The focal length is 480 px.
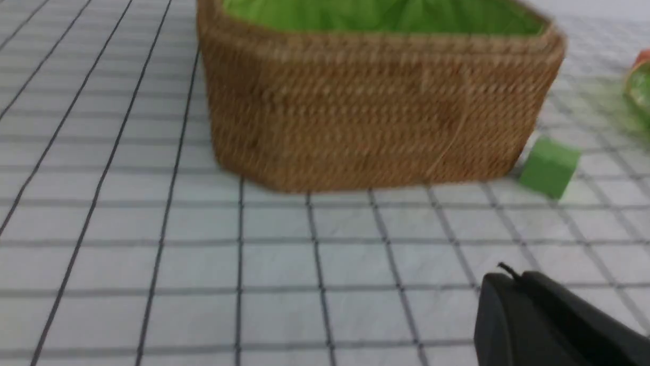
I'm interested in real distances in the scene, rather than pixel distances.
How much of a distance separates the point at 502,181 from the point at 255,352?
0.229 meters

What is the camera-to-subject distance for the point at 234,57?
294mm

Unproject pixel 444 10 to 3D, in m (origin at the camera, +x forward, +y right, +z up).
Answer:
(0.450, 0.111, 0.160)

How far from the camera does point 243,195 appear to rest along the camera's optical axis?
1.061 ft

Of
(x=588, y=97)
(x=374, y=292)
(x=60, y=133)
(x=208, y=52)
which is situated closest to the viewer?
(x=374, y=292)

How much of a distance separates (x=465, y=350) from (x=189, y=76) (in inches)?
12.83

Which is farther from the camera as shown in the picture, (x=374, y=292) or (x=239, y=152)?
(x=239, y=152)

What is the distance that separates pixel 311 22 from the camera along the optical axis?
439mm

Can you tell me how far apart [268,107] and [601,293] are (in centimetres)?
23.1

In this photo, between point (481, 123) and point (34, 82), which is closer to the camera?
point (481, 123)

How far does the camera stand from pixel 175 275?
0.268m

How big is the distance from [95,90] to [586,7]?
0.662 metres

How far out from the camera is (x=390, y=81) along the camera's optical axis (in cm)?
31.2

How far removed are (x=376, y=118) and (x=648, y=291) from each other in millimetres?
197

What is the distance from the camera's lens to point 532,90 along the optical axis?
342 millimetres

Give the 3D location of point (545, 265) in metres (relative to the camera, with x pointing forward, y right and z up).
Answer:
(0.303, 0.139, -0.052)

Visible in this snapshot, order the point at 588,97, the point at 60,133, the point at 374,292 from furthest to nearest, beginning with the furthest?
the point at 588,97, the point at 60,133, the point at 374,292

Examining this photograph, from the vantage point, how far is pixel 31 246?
0.898 ft

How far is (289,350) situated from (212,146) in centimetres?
17.7

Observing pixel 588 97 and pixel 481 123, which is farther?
pixel 588 97

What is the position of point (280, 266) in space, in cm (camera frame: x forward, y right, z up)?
(28.0, -2.6, -4.9)

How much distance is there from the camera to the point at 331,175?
331mm

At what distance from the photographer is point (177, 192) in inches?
12.58
